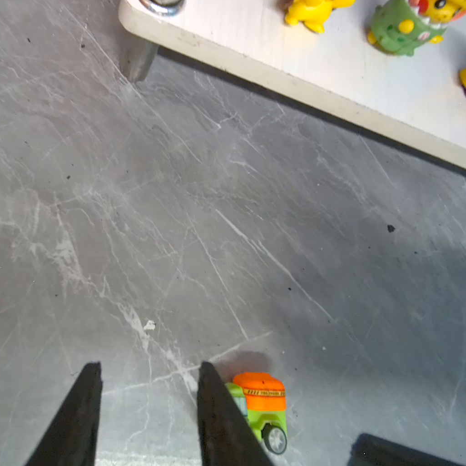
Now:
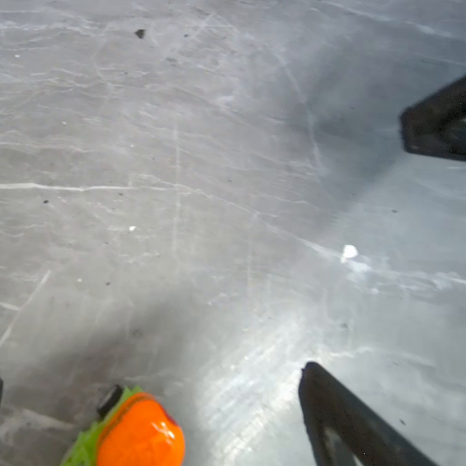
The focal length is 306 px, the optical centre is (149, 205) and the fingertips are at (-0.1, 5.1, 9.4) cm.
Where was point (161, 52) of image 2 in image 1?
[395, 251]
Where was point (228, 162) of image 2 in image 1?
[396, 359]
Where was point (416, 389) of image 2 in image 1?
out of view
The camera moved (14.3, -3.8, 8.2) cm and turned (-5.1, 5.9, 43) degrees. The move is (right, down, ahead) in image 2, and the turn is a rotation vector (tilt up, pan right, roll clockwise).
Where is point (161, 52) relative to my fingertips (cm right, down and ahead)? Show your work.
In image 1: (395, 251)
Lens distortion: small
With the camera's turn undone = (395, 251) rotated by (5.1, -5.9, -43) degrees = (311, 65)
Parallax in x = 311 - 161 = 150 px
Pixels from centre = 311 - 149 = 162 px
Depth = (focal length * move right - pixels from centre * move ahead) / parallax = (306 * 14.3 - 162 * 8.2) / 150 = (4375.8 - 1328.4) / 150 = 3047.4 / 150 = 20.3 cm
Right of the camera ~ 0.8 cm
Down from the camera ~ -9.5 cm
Offset = (right, down, depth) - fingertips = (0.8, -9.5, 20.3) - (-0.1, 5.1, 9.4) = (0.9, -14.6, 10.9) cm
Between the fingers? no
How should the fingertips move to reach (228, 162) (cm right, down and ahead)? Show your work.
In image 1: (396, 359)
Lens distortion: small
With the camera's turn undone = (396, 359) rotated by (5.1, -5.9, -43) degrees = (372, 141)
Parallax in x = 372 - 228 = 144 px
Pixels from centre = 372 - 149 = 223 px
Depth = (focal length * move right - pixels from centre * move ahead) / parallax = (306 * 14.3 - 223 * 8.2) / 144 = (4375.8 - 1828.6) / 144 = 2547.2 / 144 = 17.7 cm
Right of the camera ~ 4.6 cm
Down from the camera ~ -2.3 cm
Offset = (right, down, depth) - fingertips = (4.6, -2.3, 17.7) - (-0.1, 5.1, 9.4) = (4.7, -7.4, 8.3) cm
Between the fingers? no
